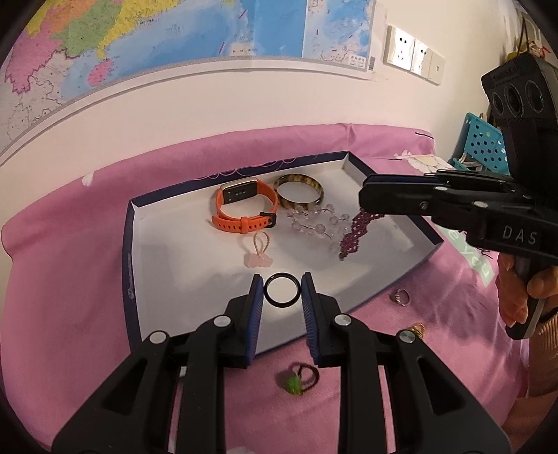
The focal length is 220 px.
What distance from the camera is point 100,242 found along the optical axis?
0.190 meters

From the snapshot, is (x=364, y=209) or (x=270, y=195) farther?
(x=270, y=195)

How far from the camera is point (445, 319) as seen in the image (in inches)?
6.09

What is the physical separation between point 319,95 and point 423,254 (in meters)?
0.281

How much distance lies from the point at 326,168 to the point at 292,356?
0.243 metres

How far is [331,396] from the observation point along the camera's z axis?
11.6 centimetres

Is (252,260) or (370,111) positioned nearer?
(252,260)

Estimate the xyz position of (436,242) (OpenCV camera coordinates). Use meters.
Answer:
(0.173, 0.019, 0.193)

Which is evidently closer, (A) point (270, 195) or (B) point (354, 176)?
(A) point (270, 195)

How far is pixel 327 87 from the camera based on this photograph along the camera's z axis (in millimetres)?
294

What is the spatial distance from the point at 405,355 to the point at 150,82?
0.328 meters

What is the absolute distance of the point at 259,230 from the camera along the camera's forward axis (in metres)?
0.214

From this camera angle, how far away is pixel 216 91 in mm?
235

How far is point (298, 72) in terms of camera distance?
0.847 ft

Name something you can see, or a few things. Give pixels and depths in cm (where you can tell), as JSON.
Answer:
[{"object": "brown bangle", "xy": [300, 190]}, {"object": "blue basket", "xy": [482, 139]}, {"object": "clear bead bracelet", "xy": [317, 221]}, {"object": "black ring", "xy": [281, 295]}, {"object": "orange watch", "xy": [244, 206], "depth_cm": 23.5}, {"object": "green-bead hair tie", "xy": [301, 379]}]

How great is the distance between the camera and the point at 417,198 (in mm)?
96

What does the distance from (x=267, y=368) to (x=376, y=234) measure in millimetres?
177

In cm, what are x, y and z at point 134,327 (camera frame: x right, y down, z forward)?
(-10.4, 7.2, 11.3)
